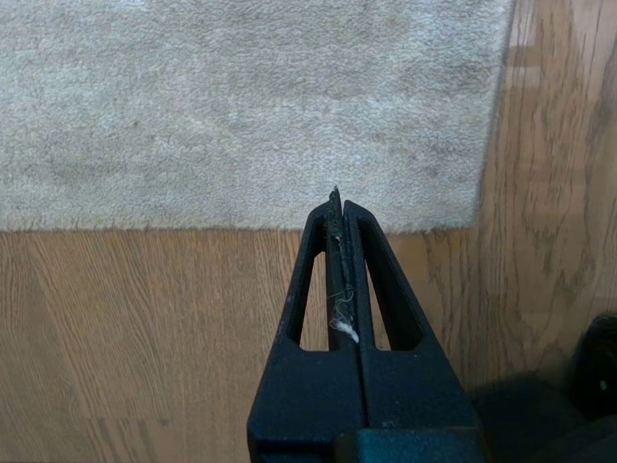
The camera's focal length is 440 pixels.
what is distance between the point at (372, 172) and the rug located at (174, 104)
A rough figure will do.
20 centimetres
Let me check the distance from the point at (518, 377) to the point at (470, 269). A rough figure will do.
18 centimetres
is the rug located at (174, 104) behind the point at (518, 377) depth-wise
no
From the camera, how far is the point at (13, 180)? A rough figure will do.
46 centimetres
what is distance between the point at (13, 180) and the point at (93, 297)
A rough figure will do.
16 centimetres
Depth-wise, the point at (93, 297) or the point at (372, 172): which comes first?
the point at (372, 172)
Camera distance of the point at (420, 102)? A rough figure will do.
41 centimetres
